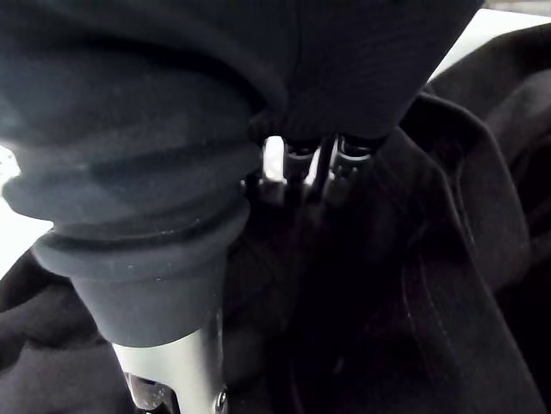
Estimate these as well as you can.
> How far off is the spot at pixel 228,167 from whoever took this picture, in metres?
About 0.061 metres.
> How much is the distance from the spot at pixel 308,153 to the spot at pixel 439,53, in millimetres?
They're about 55 millimetres apart.
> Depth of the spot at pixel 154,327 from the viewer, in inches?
2.8 inches.
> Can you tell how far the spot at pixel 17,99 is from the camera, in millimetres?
It's about 43 millimetres away.
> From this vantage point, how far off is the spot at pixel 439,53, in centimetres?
Roughly 6.3 centimetres from the viewpoint.
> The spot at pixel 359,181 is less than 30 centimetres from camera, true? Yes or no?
yes
